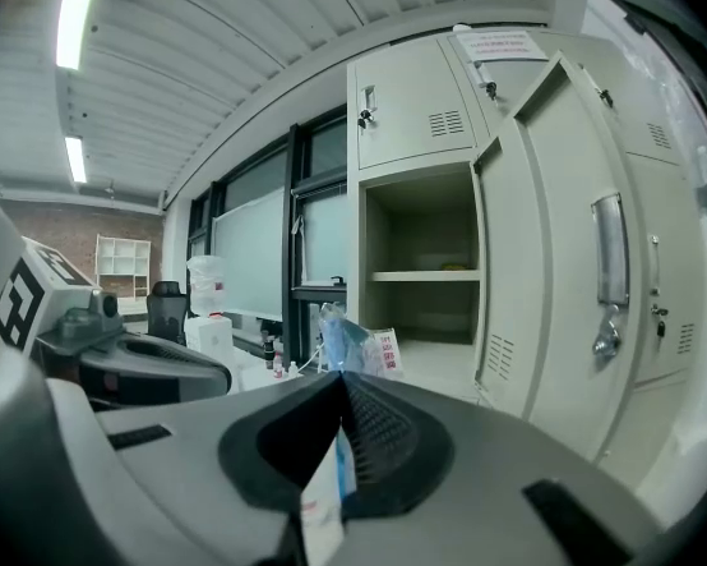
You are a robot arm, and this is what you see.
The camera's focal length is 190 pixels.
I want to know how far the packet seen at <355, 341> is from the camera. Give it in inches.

It's roughly 5.2 inches from the lens.

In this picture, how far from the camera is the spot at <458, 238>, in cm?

Roughly 67.7 centimeters.

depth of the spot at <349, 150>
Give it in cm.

I'd say 42.9 centimeters.

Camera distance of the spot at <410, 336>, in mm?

That's 647 millimeters.

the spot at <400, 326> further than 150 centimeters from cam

Nope.

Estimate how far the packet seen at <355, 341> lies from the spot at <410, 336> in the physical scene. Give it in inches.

Somewhere around 22.4 inches.

